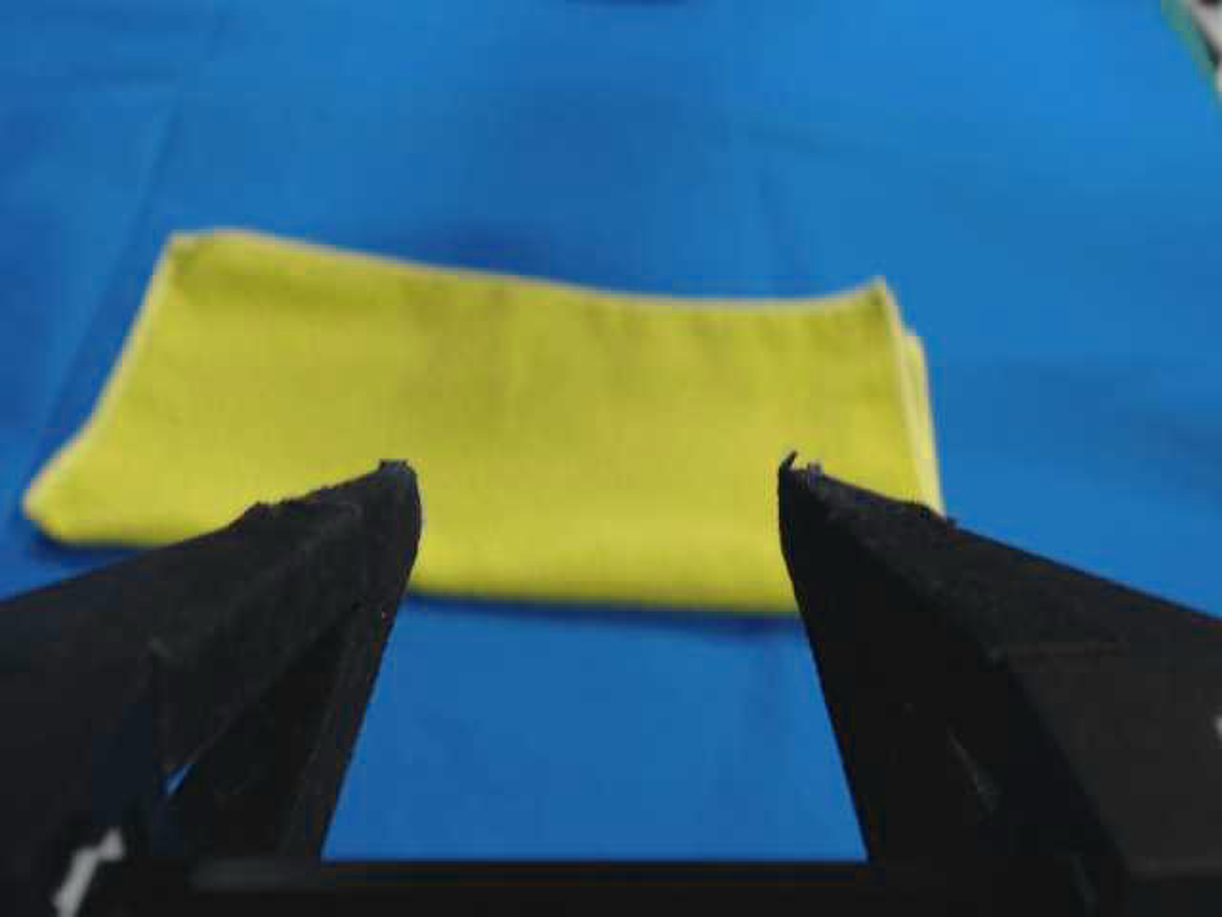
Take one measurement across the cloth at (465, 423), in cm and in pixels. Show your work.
Physical size ~ 28.2 cm
Opposite edges: (102, 395), (932, 459)
Size in the image = sqrt((932 - 102)**2 + (459 - 395)**2) = 832 px
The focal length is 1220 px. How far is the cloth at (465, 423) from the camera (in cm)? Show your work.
Distance from the camera = focal length * physical size / size in the image = 1220 * 28.2 / 832 = 41.4 cm
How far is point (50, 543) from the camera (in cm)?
37.9
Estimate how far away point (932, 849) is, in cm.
11.3
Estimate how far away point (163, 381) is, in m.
0.415
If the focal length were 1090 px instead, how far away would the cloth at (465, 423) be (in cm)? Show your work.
Distance from the camera = focal length * physical size / size in the image = 1090 * 28.2 / 832 = 36.9 cm
